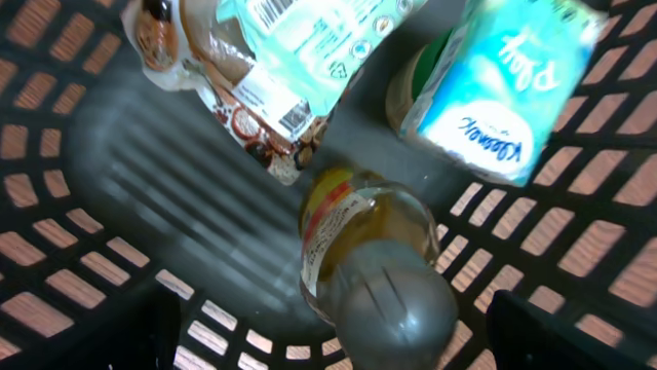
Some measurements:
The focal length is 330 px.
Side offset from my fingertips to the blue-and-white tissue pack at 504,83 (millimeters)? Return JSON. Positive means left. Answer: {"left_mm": -68}
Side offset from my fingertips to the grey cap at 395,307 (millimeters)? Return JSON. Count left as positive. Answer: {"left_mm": -16}
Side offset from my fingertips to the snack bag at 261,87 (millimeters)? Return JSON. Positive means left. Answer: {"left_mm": 38}
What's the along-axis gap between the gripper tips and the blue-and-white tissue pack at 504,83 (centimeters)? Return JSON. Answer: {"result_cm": 6.0}
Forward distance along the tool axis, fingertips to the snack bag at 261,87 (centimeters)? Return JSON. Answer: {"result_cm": 12.2}
